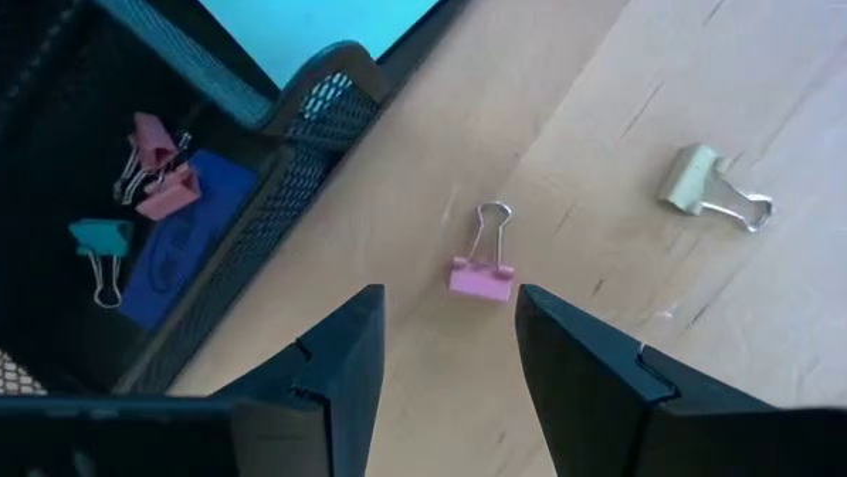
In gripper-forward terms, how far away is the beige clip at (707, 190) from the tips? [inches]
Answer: That'd be 0.6 inches.
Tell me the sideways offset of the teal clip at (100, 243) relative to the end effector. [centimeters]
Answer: It comes to 9.3 centimeters left.
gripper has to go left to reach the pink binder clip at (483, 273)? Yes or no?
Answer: no
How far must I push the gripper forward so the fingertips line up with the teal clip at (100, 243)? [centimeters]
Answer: 2.0 centimeters from the fingertips.
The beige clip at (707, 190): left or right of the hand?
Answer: Right.
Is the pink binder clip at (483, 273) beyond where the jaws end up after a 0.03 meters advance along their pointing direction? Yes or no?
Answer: no
